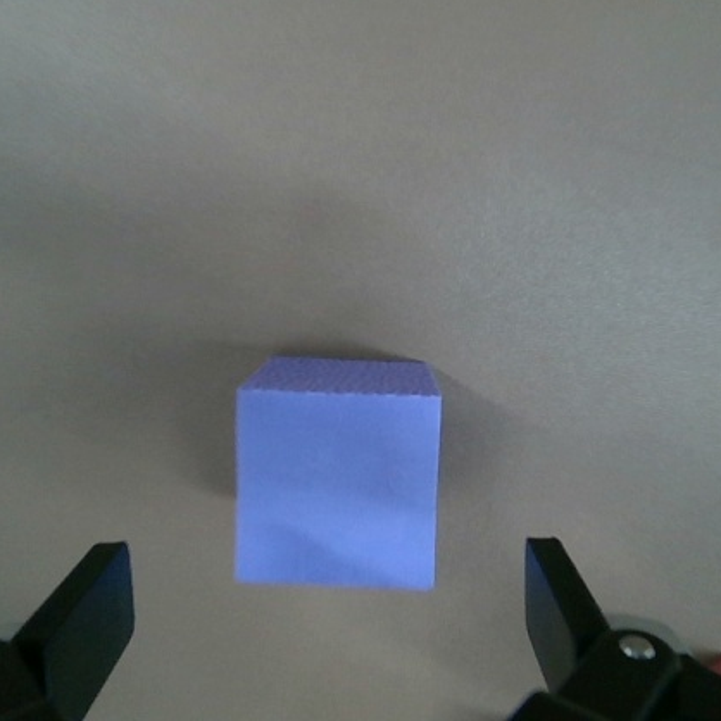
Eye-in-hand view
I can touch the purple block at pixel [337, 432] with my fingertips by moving 1mm right, 21mm up and 30mm forward.
